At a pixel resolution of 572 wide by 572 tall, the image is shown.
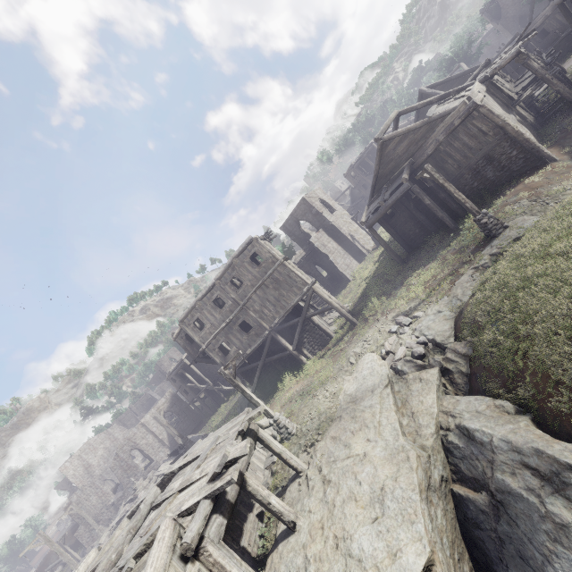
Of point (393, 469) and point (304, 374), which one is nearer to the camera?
point (393, 469)

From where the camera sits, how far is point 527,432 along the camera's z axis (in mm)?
6453

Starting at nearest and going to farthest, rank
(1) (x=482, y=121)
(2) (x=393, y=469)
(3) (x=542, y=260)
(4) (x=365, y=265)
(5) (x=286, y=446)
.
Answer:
(2) (x=393, y=469) < (3) (x=542, y=260) < (5) (x=286, y=446) < (1) (x=482, y=121) < (4) (x=365, y=265)

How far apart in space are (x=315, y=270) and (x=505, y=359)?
29.0m

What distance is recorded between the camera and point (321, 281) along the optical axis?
36.2m

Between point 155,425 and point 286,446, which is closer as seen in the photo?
point 286,446

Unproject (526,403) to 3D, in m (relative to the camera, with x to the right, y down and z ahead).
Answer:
(6.18, 3.02, 7.34)

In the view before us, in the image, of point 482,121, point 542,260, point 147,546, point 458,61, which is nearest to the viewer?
point 147,546

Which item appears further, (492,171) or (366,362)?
(492,171)

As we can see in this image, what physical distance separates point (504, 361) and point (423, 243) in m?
16.0

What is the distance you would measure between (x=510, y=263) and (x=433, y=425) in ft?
20.6

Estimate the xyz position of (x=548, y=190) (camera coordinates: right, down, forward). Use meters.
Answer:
(13.28, -4.82, 14.48)

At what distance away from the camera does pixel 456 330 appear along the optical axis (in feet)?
39.4

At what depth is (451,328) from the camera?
12258 mm

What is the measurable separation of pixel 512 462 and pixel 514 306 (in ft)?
15.1

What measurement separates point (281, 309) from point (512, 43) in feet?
131

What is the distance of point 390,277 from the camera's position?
74.0ft

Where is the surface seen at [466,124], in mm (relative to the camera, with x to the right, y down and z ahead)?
(10847, -9668, 17141)

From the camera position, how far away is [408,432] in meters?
9.38

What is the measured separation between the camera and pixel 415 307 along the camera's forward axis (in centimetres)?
1516

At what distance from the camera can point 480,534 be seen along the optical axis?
6895 millimetres

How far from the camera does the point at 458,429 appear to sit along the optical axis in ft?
26.9

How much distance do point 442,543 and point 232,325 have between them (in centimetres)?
1760
